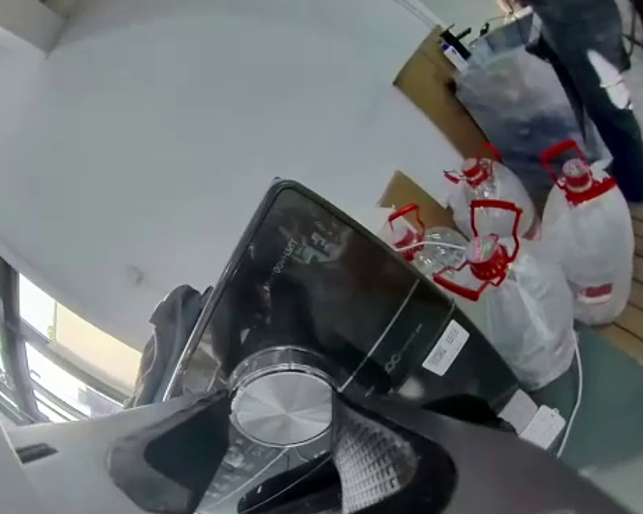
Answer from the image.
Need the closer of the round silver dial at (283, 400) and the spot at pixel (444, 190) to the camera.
the round silver dial at (283, 400)

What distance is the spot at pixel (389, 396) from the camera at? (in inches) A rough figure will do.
5 inches

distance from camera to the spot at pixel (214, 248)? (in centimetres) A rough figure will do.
76 centimetres

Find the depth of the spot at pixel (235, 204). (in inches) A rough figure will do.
29 inches

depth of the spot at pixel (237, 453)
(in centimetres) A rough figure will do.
10 centimetres

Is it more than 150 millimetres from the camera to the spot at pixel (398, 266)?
no

